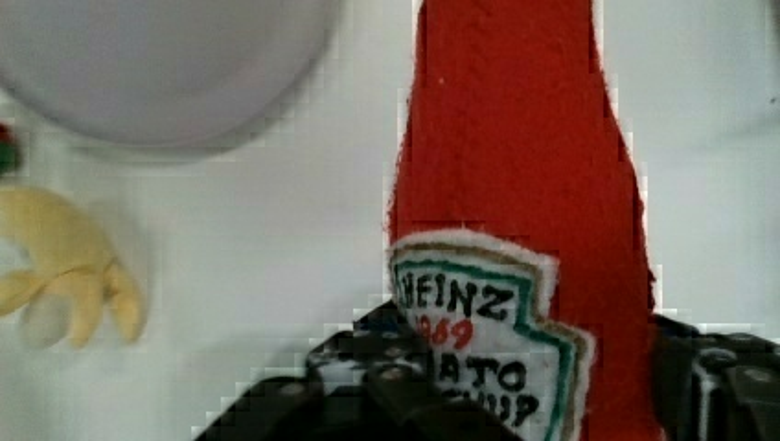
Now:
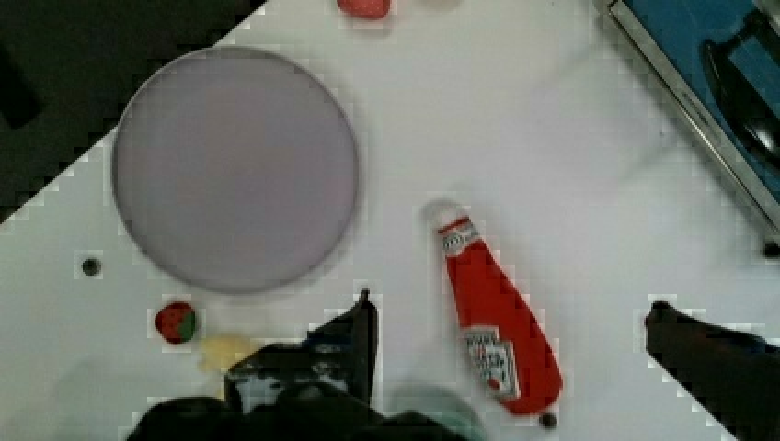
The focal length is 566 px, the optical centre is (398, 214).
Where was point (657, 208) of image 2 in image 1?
out of view
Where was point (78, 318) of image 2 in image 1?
out of view
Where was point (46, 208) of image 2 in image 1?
out of view
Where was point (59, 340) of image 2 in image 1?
out of view
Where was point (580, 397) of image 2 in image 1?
out of view
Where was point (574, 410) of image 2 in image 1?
out of view
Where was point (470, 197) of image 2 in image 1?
hidden
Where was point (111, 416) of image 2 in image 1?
out of view
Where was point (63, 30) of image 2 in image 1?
out of view
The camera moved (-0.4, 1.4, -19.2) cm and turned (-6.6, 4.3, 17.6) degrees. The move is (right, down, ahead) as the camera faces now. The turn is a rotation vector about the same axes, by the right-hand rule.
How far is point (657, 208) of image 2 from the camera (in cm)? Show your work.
Match in image 1: out of view, so can't triangulate
Depth ≈ 57.0 cm
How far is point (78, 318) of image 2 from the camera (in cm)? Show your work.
Match in image 1: out of view, so can't triangulate
Depth ≈ 54.6 cm
